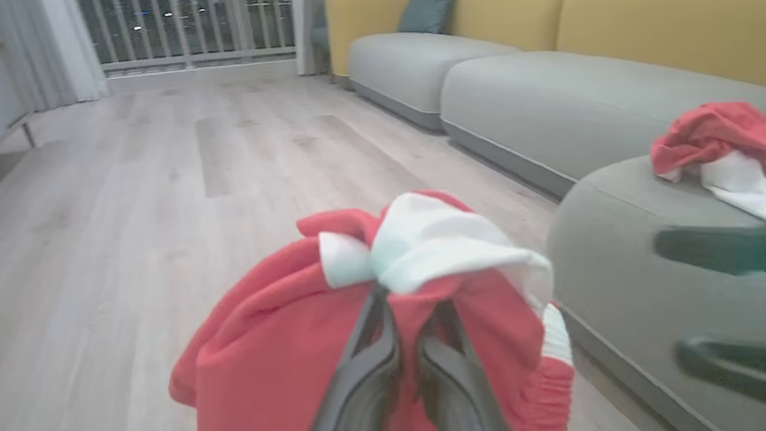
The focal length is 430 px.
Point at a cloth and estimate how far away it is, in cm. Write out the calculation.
Pixel: (725, 138)
Edges: (719, 198), (756, 108)
Size in pixels = √((756 - 719)² + (198 - 108)²) = 97 px
Physical size ≈ 13.2 cm
Depth = focal length × physical size / size in pixels = 430 × 13.2 / 97 = 58.5 cm
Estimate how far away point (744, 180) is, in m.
0.556
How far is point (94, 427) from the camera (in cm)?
72.5
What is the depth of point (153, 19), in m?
3.579
